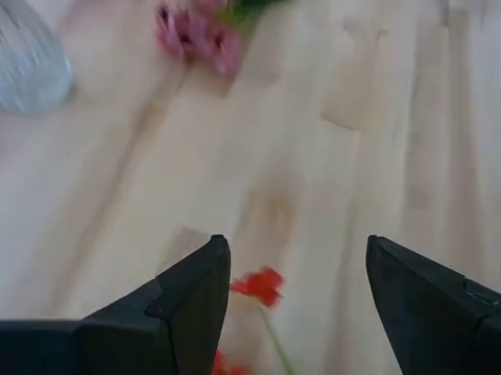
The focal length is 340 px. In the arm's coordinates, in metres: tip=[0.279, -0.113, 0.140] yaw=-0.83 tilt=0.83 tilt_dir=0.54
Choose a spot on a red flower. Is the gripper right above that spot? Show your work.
Red flower: pixel (258, 285)
Going straight down, the gripper lands at: (240, 307)
Error right in the image ≈ 0.013 m
Error up in the image ≈ 0.015 m
Image right, in the arm's axes = (cos(yaw), sin(yaw)) = (cos(-0.83), sin(-0.83)) = (0.675, -0.738)
Image up, in the arm's axes = (-sin(yaw), cos(yaw)) = (0.738, 0.675)
Move = error right · image right + error up · image up = 0.013 · (0.675, -0.738) + 0.015 · (0.738, 0.675) = (0.020, 0.001) m
New position = tip + move = (0.279, -0.113) + (0.020, 0.001) = (0.299, -0.112) m
Distance to move = √(0.020² + 0.001²) = 0.02002 m
Lined up (within 0.02 m)? 0.02002 ≥ 0.02, so no
